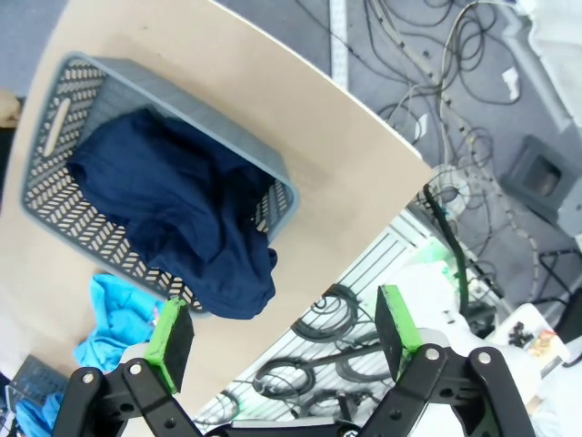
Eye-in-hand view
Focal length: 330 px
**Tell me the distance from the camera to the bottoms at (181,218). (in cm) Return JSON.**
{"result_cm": 39.7}

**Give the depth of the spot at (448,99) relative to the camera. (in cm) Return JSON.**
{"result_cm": 122.8}

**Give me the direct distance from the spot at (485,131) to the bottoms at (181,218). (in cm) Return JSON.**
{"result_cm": 142.6}

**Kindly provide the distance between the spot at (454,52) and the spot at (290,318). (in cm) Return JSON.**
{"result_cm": 125.8}

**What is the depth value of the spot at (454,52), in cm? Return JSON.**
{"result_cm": 113.4}

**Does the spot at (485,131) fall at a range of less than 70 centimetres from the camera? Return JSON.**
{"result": false}

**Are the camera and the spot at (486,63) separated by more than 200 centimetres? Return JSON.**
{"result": false}

